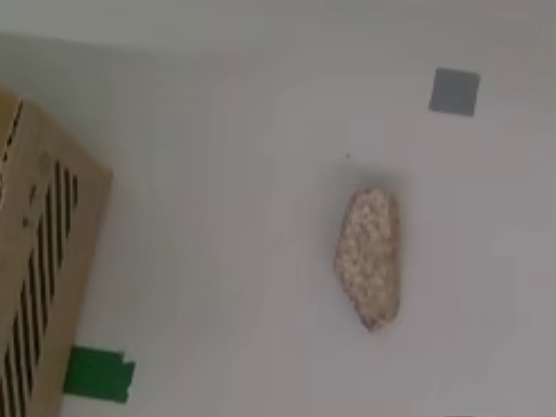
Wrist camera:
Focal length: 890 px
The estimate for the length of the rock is 7.4cm.
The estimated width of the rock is 3.4cm.
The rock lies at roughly 44.7cm from the camera.
